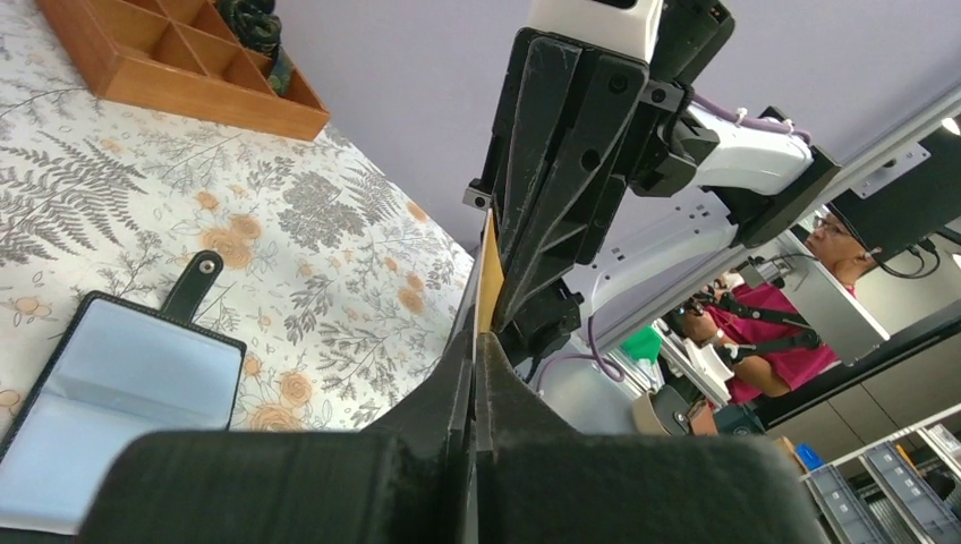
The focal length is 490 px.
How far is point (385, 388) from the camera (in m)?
0.459
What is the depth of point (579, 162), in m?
0.206
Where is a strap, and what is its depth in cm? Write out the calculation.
Pixel: (195, 282)
Endpoints: (173, 318), (213, 252)
Apparent size = √((213 − 173)² + (318 − 252)²) = 77 px
Real size ≈ 5.4 cm
Distance = focal length × real size ÷ apparent size = 490 × 5.4 ÷ 77 = 34.4 cm
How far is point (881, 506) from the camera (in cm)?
335.6
